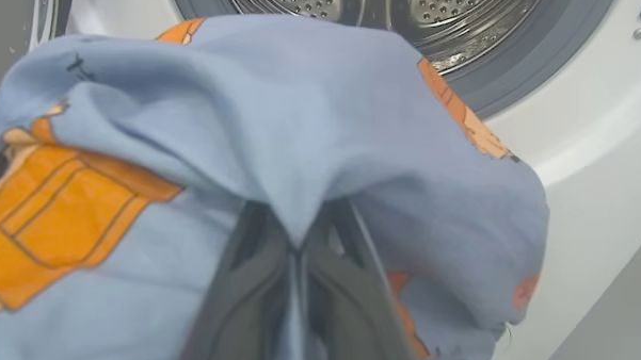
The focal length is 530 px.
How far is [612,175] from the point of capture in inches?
16.64

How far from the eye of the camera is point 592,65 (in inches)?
15.01

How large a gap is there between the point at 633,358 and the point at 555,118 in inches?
17.95

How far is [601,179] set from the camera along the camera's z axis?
426 millimetres

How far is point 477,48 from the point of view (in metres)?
0.408

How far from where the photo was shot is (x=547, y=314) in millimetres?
535

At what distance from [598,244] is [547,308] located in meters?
0.091

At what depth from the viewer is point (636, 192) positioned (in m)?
0.432

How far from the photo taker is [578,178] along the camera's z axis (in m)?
0.428

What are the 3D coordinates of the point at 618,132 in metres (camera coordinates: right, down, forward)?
(0.224, -0.036, 0.402)

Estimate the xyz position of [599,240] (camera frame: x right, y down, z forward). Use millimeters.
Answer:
(236, 50, 467)

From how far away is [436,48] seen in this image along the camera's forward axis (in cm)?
42.5
